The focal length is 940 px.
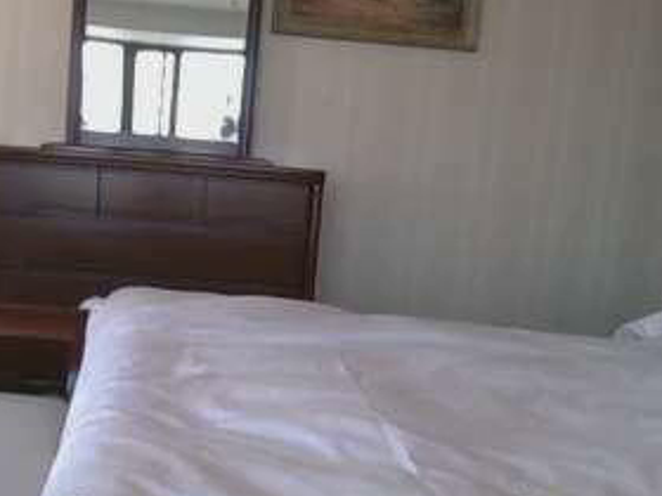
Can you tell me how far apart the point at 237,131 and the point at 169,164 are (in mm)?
521

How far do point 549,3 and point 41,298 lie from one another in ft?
7.344

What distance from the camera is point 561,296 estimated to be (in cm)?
386.6

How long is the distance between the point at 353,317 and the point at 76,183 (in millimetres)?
1767

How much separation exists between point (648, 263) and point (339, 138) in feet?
4.514

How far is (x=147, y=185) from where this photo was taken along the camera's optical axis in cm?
309.2

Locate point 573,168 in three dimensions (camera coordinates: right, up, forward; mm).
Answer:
(957, 309, 3830)

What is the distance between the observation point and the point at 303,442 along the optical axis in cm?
86.6

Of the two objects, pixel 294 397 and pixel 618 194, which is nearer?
pixel 294 397

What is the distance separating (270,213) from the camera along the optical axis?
3166 millimetres

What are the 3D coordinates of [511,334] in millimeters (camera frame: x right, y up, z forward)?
(315, -154, 1664)

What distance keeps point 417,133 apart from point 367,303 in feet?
2.277

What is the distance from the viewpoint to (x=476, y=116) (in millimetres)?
3747

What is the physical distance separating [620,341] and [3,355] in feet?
6.796

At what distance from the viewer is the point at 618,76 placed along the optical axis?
12.557 feet

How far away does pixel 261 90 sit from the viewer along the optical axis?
360.3 centimetres

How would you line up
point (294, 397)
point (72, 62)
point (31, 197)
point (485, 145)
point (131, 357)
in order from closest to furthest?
1. point (294, 397)
2. point (131, 357)
3. point (31, 197)
4. point (72, 62)
5. point (485, 145)

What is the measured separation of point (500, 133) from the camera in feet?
12.365

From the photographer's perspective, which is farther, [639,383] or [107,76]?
[107,76]

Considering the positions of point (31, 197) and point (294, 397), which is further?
point (31, 197)

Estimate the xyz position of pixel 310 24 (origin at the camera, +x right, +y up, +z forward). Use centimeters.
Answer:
(-8.2, 84.3, 360.1)

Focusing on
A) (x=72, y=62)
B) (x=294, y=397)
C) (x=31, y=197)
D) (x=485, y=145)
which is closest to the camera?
(x=294, y=397)

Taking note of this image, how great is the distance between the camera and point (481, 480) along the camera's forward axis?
78.6 cm
